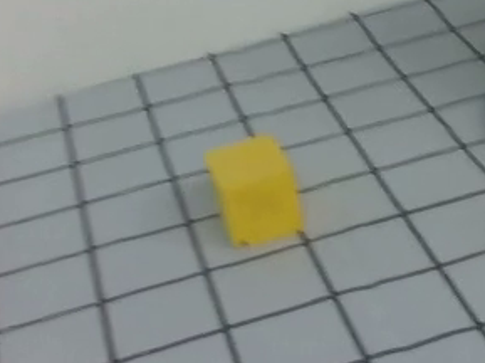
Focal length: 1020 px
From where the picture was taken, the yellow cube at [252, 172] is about 46.8 centimetres away.
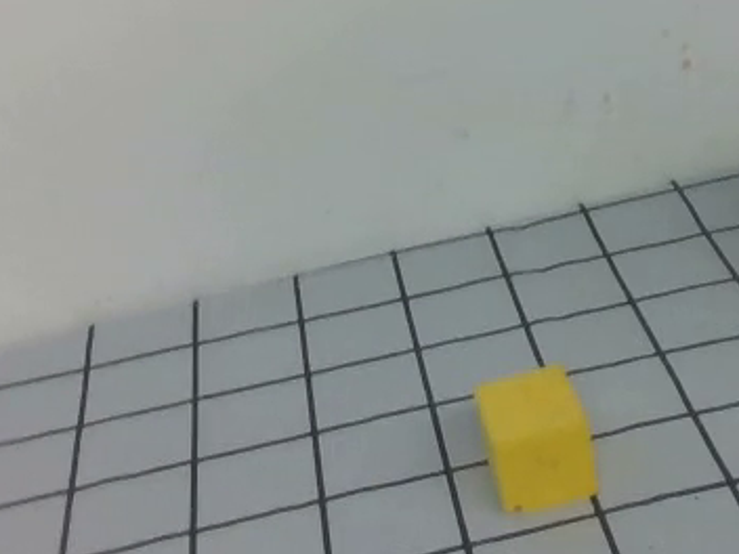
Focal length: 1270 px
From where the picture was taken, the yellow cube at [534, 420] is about 45.2 centimetres away.
